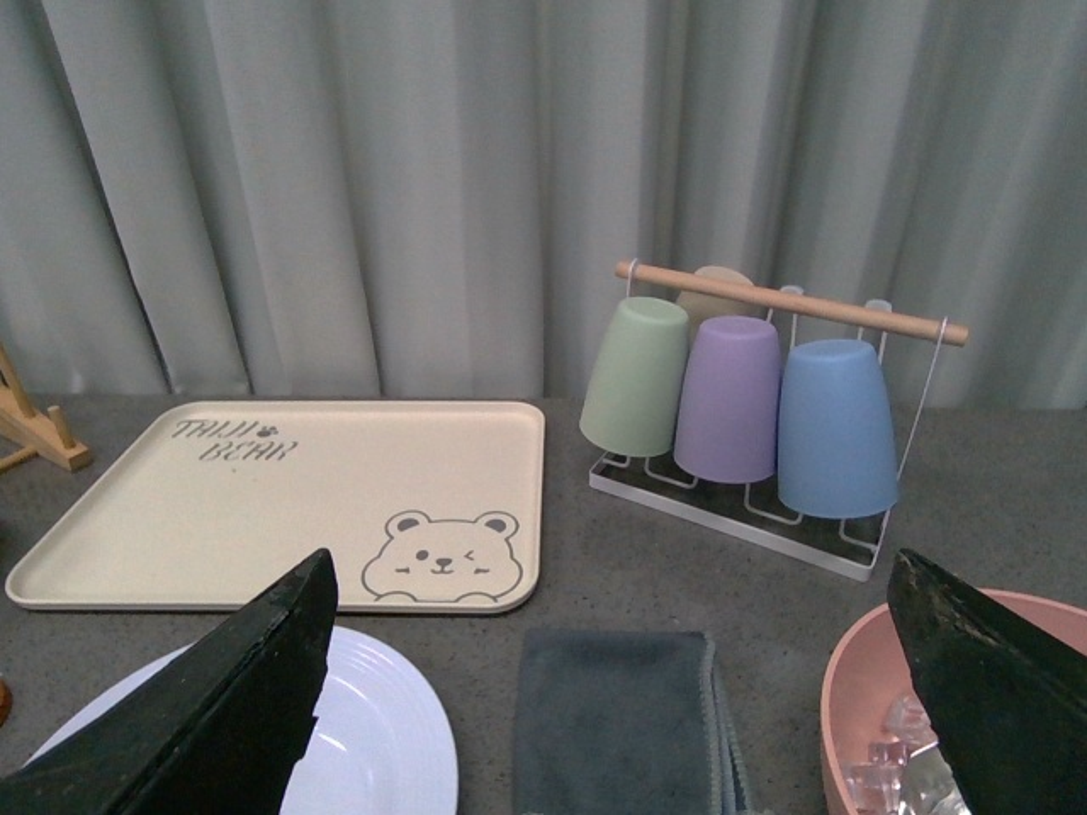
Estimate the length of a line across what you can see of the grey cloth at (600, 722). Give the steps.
Actual span ~ 11.8 cm
Opposite edges: (515, 722), (729, 722)
Span in the image = 729 - 515 = 214 px
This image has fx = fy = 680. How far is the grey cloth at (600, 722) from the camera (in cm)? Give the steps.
Depth = focal length * actual span / span in the image = 680 * 11.8 / 214 = 37.5 cm
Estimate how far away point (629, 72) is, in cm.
55.5
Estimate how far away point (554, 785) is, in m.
0.346
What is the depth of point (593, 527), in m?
0.535
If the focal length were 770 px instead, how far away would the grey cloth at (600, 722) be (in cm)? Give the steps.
Depth = focal length * actual span / span in the image = 770 * 11.8 / 214 = 42.5 cm
